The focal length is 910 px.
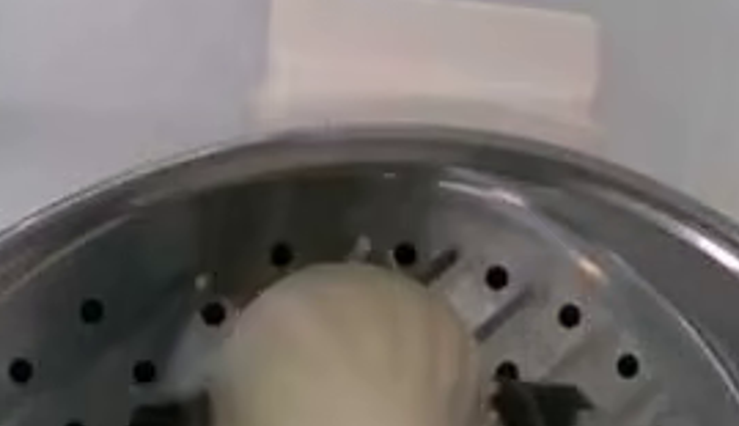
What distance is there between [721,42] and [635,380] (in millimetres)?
214

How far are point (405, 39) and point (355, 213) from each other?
5.8 cm

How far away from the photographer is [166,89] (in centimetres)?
38.2

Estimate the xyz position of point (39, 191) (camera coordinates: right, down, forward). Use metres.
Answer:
(-0.140, -0.009, 0.373)

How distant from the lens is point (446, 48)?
0.664ft

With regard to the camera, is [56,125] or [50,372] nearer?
[50,372]

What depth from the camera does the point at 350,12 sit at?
0.202m

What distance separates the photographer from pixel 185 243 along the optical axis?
0.773ft

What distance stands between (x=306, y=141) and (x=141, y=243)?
0.053 meters

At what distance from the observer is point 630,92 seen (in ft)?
1.354

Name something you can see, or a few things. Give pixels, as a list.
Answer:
- cream baozi (347,366)

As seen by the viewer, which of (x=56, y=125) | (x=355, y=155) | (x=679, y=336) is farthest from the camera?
(x=56, y=125)

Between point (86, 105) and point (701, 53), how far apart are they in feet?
0.900

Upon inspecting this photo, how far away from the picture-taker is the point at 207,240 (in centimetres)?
23.8

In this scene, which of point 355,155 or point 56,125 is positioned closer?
point 355,155

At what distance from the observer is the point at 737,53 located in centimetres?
42.0

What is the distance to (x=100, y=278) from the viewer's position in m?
0.230

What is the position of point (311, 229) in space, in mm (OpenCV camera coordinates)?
(-16, 4, 243)
